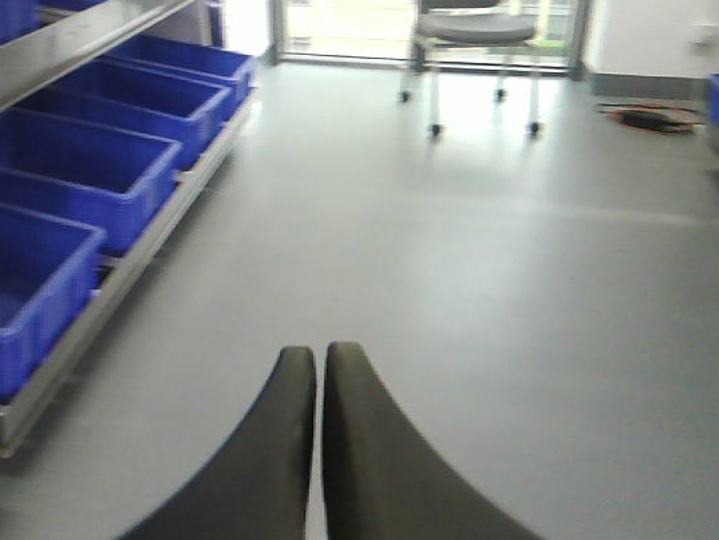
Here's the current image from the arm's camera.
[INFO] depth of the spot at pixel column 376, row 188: 237.5 centimetres
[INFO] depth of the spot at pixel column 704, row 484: 131.3 centimetres
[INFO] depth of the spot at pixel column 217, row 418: 140.7 centimetres
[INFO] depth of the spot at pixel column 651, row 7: 317.4 centimetres
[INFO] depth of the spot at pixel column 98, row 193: 143.6 centimetres
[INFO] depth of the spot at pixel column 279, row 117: 300.6 centimetres
